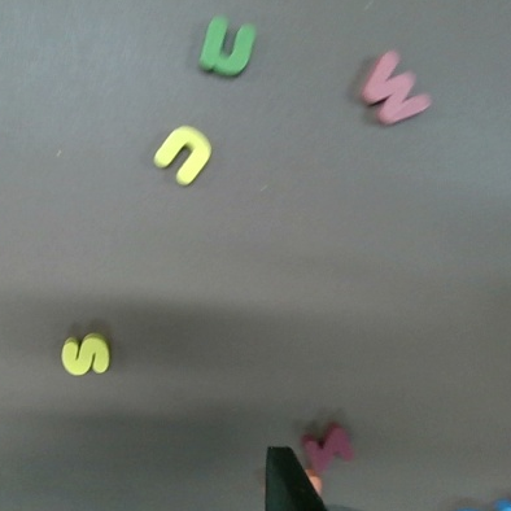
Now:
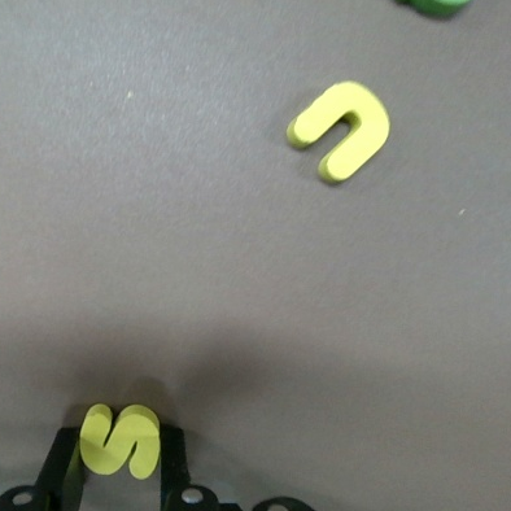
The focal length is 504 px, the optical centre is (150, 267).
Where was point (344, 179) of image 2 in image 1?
[189, 183]
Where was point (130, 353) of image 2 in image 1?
[86, 301]
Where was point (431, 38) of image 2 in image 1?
[229, 90]
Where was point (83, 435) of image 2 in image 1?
[64, 355]
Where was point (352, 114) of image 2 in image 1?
[188, 144]
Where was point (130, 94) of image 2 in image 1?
[59, 151]
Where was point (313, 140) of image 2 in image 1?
[169, 162]
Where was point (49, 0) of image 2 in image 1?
[1, 103]
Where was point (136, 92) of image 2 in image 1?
[63, 149]
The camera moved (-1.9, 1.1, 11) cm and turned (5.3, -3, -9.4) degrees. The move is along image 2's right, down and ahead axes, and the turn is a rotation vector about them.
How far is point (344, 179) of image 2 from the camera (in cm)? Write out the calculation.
Same point in image 1: (189, 183)
Lens distortion: small
Without the rotation = (189, 183) rotated by (-5.3, 3, 9.4) degrees = (224, 239)
Disparity in x = 224 − 344 = -120 px
Pixels from centre = 224 − 150 = 74 px
Depth = (focal length × move right − pixels from centre × move ahead) ÷ disparity = (504 × (-1.9) − 74 × 11) ÷ (-120) = (-957.6 − 814) ÷ (-120) = -1771.6 ÷ (-120) = 14.8 cm
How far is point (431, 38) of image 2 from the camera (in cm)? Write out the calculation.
Same point in image 1: (229, 90)
Lens distortion: small
Without the rotation = (229, 90) rotated by (-5.3, 3, 9.4) degrees = (278, 156)
Disparity in x = 278 − 431 = -153 px
Pixels from centre = 278 − 150 = 128 px
Depth = (focal length × move right − pixels from centre × move ahead) ÷ disparity = (504 × (-1.9) − 128 × 11) ÷ (-153) = (-957.6 − 1408) ÷ (-153) = -2365.6 ÷ (-153) = 15.5 cm
